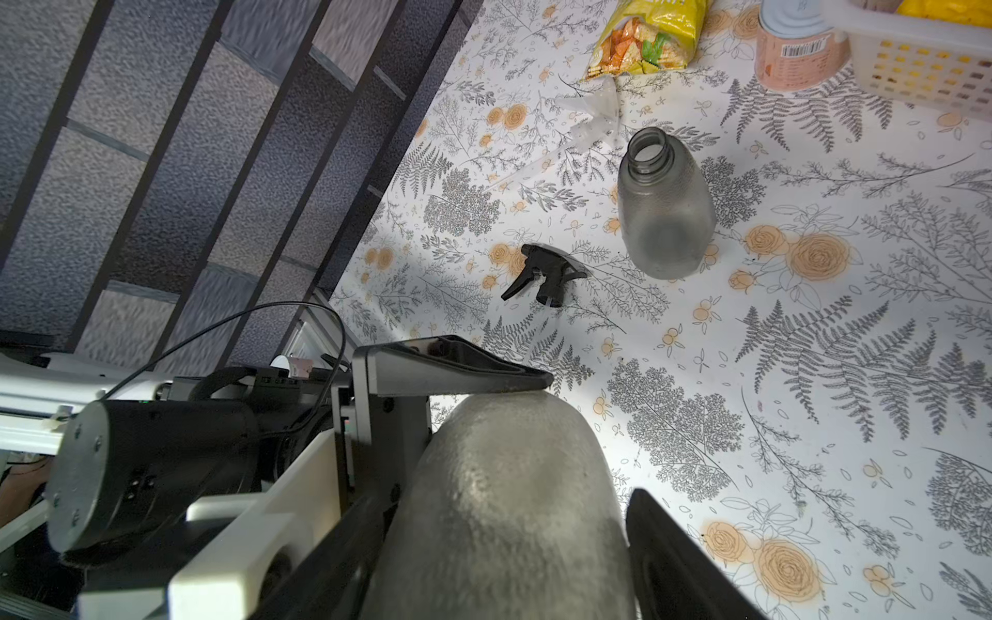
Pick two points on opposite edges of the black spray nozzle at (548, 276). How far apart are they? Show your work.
Actual size ≈ 6.7 cm
Edges: (538, 302), (560, 249)
Apparent size = √((560 - 538)² + (302 - 249)²) = 57 px
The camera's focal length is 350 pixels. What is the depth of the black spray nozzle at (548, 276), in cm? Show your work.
Distance from the camera = focal length × actual size / apparent size = 350 × 6.7 / 57 = 41.1 cm
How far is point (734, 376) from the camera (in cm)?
31.0
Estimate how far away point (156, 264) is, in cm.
51.7
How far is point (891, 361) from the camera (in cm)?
26.1
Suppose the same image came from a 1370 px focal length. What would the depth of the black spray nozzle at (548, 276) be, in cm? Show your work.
Distance from the camera = focal length × actual size / apparent size = 1370 × 6.7 / 57 = 161.0 cm
